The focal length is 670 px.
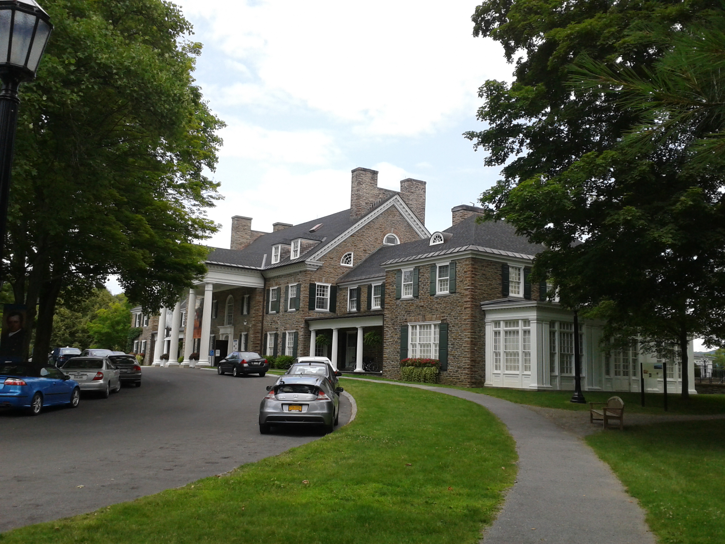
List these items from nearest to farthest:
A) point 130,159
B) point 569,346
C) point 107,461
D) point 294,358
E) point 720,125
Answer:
point 107,461 < point 720,125 < point 130,159 < point 569,346 < point 294,358

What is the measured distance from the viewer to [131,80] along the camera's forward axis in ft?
47.5

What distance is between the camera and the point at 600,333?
101 feet

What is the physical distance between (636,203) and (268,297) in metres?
34.5

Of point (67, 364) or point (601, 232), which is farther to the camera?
point (67, 364)

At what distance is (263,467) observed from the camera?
9.69 metres

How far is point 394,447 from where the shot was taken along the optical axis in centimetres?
1173

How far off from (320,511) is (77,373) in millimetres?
17981

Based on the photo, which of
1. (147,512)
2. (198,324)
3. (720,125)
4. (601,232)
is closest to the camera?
(147,512)

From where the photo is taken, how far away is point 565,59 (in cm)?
1589

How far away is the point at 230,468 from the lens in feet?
32.5

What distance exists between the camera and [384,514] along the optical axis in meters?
7.06

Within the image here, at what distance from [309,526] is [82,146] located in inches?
468

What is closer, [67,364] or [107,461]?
[107,461]

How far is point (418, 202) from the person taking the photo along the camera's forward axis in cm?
4741

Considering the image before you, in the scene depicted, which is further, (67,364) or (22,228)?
(67,364)

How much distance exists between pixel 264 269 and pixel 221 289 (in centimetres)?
572

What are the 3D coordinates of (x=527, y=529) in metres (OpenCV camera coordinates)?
(1.72, 2.68, 6.92)

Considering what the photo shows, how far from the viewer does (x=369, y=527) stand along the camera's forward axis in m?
6.58

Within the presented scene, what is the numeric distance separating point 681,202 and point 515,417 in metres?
7.58

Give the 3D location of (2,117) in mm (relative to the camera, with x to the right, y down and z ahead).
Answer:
(-2705, -1160, 5008)

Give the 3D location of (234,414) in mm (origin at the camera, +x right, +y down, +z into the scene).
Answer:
(-3420, 3822, 17844)

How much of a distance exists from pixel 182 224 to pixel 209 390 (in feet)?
21.3
